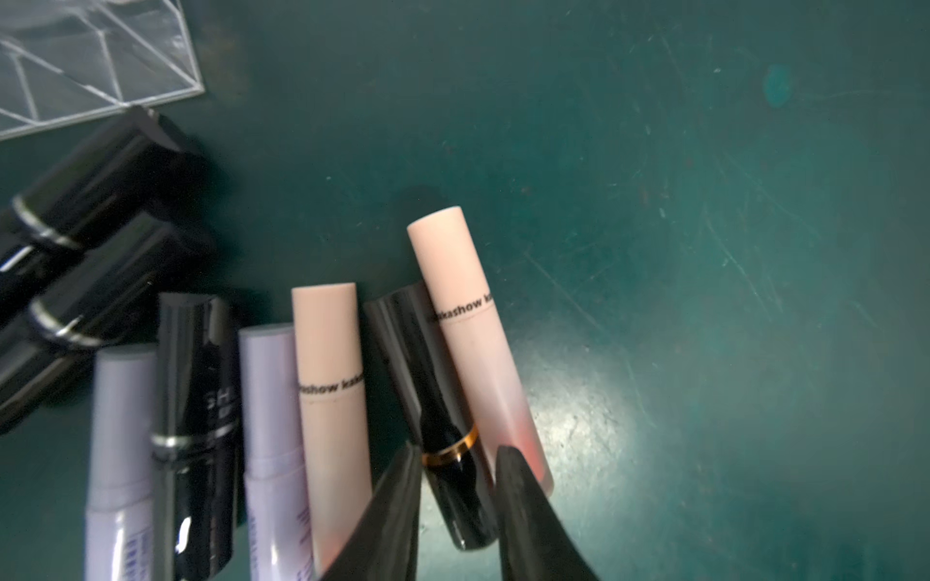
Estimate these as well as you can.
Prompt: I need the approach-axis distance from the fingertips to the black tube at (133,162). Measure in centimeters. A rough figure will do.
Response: The black tube at (133,162) is 3 cm ahead.

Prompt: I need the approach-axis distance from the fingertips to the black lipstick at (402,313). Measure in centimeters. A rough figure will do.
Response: The black lipstick at (402,313) is 2 cm ahead.

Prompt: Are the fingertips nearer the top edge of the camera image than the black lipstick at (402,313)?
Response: No.

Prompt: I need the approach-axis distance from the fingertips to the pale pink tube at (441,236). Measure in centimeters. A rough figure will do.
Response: The pale pink tube at (441,236) is 3 cm ahead.

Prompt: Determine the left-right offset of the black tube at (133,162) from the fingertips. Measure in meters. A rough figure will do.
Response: Just about 0.09 m left.

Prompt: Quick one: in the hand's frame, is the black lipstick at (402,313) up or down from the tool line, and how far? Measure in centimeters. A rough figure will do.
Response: The up/down offset of the black lipstick at (402,313) from the tool axis, in gripper coordinates, is 4 cm up.

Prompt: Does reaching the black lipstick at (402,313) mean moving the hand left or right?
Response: Left, no doubt.

